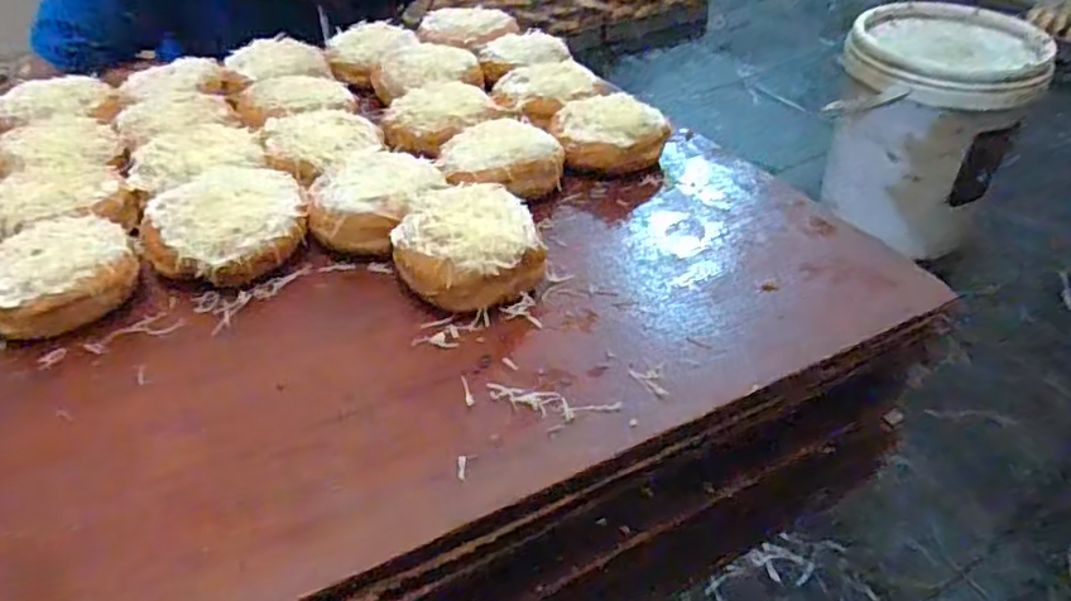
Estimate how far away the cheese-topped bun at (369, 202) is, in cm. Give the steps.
Opposite edges: (310, 185), (445, 185)
Actual size ≈ 9.0 cm
Size in the image = 445 - 310 = 135 px
Focal length ≈ 750 px
Distance from the camera = focal length × actual size / size in the image = 750 × 9.0 / 135 = 50.0 cm
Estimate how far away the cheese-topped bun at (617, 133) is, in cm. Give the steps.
Opposite edges: (549, 131), (671, 131)
Actual size ≈ 9.6 cm
Size in the image = 671 - 549 = 122 px
Distance from the camera = focal length × actual size / size in the image = 750 × 9.6 / 122 = 59.0 cm
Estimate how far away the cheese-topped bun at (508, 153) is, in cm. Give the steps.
Opposite edges: (440, 146), (562, 174)
Actual size ≈ 9.0 cm
Size in the image = √((562 - 440)² + (174 - 146)²) = 125 px
Distance from the camera = focal length × actual size / size in the image = 750 × 9.0 / 125 = 54.0 cm
